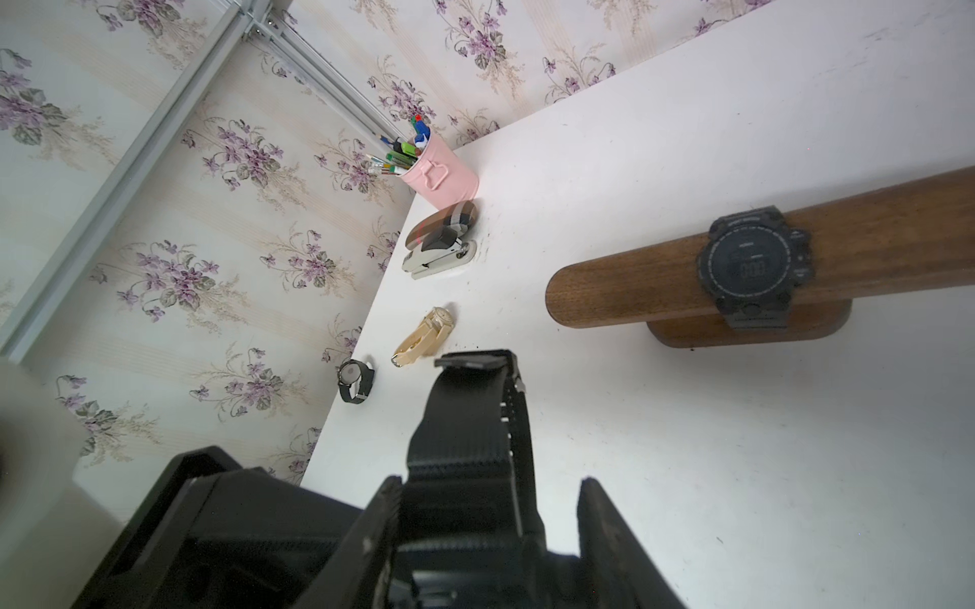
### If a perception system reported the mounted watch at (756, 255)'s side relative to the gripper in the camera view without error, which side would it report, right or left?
right

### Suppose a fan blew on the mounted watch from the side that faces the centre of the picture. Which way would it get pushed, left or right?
right

